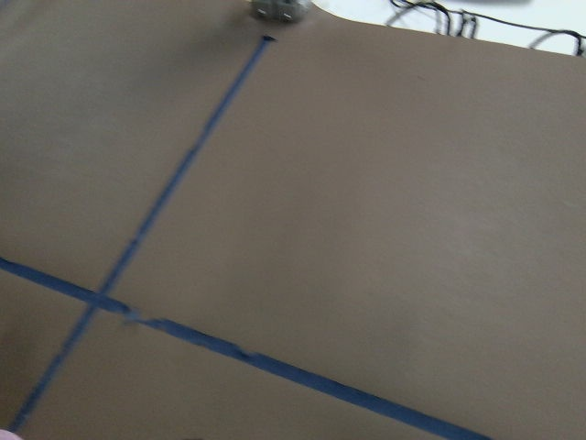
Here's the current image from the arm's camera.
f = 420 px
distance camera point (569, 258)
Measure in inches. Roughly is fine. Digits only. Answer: 13
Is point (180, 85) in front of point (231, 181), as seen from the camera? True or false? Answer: False
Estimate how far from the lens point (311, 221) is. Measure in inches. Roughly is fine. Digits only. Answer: 14
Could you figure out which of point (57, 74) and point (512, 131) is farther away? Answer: point (57, 74)
